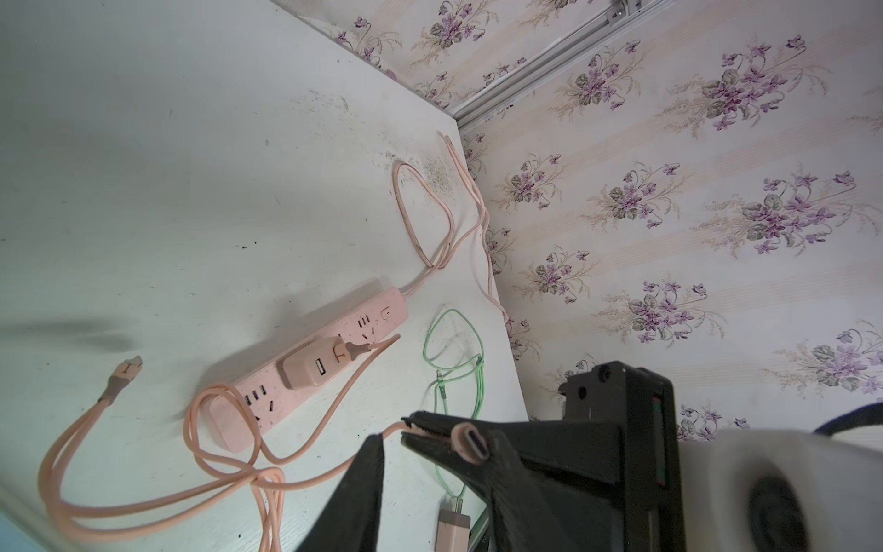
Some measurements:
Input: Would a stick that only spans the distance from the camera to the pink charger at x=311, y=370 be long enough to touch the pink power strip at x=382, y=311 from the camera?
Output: no
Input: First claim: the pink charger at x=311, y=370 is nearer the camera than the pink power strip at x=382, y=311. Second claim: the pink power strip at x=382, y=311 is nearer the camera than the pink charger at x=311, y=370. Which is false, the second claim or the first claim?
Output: the second claim
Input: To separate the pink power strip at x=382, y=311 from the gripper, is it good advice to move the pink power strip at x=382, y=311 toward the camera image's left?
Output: yes
